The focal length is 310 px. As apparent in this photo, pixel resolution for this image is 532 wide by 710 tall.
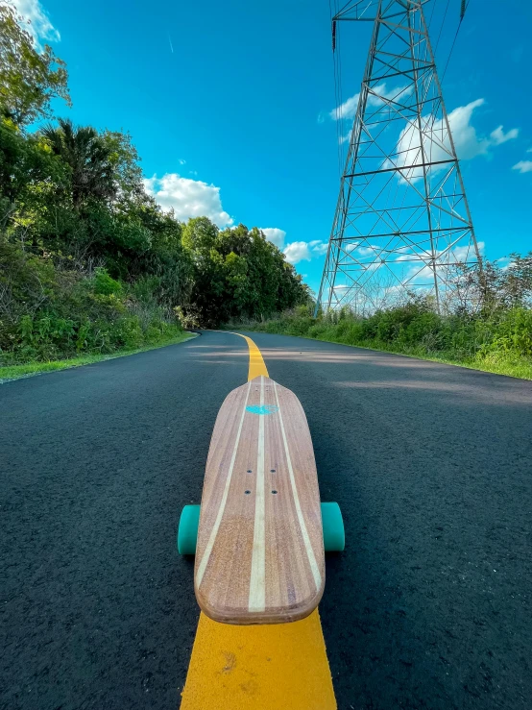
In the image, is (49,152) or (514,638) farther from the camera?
(49,152)

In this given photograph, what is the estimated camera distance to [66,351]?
5875 mm

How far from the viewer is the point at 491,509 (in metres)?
1.12

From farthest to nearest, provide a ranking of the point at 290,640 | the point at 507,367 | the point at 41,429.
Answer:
the point at 507,367 > the point at 41,429 > the point at 290,640

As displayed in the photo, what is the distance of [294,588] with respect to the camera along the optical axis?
0.60m

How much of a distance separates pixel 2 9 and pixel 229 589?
1916 cm

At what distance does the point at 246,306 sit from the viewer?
33.1 metres

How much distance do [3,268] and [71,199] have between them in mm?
11047

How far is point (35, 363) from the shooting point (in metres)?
4.82

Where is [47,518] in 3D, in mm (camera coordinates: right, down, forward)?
(-758, 567, 1068)

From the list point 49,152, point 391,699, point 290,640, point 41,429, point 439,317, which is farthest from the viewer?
point 49,152

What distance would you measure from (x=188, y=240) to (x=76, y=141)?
19636mm

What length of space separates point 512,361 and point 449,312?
237 centimetres

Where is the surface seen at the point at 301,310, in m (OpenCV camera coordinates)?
(2.05, -2.59, 18.03)

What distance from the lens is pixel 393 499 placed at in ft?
3.92

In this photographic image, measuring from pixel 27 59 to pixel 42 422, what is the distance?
60.3 ft

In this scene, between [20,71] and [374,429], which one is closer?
[374,429]

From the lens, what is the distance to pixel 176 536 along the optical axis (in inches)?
38.9

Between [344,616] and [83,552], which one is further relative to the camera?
[83,552]

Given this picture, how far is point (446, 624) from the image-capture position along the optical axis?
0.69 m

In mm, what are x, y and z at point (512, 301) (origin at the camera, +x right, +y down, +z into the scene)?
(4414, -964, 5516)

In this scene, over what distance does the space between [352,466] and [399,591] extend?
697 millimetres

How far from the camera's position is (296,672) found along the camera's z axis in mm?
587
